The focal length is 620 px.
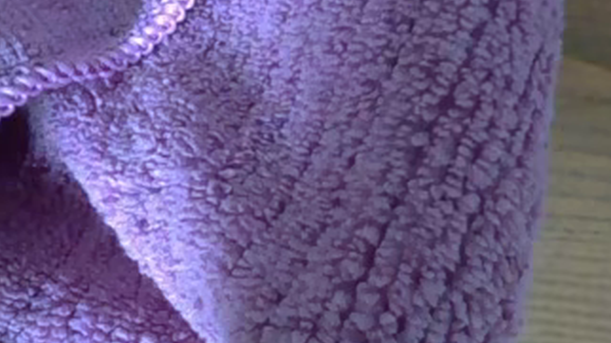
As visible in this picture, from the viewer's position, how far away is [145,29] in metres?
0.128

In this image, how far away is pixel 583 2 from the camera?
142mm

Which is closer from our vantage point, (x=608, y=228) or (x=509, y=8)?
(x=509, y=8)

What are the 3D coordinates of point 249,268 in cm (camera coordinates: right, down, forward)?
(-0.8, 1.4, 8.7)

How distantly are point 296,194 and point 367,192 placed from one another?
1.2 centimetres

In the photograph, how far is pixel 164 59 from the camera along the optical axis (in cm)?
12.6

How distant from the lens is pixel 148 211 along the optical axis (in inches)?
4.46

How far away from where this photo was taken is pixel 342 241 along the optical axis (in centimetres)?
8.3

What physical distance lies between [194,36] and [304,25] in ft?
0.088

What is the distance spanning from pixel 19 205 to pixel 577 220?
0.135 meters

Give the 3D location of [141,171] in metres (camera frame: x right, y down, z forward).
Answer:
(-0.031, 0.000, 0.117)

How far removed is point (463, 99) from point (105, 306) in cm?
8.4

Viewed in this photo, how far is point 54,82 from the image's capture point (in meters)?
0.127

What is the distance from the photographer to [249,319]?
8.1 cm

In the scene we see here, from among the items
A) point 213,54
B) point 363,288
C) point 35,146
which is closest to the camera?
point 363,288

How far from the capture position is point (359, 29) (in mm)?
102

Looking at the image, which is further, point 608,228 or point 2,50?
point 608,228

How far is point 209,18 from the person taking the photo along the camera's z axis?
12.5 centimetres

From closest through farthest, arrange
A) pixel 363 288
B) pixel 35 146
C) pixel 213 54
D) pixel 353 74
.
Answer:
pixel 363 288 → pixel 353 74 → pixel 213 54 → pixel 35 146

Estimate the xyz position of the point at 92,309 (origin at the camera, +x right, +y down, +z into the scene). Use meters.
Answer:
(-0.045, 0.029, 0.128)

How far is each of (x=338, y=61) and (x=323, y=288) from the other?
0.132 feet

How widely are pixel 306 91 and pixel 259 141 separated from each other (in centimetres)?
1.1

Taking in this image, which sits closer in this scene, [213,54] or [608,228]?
[213,54]
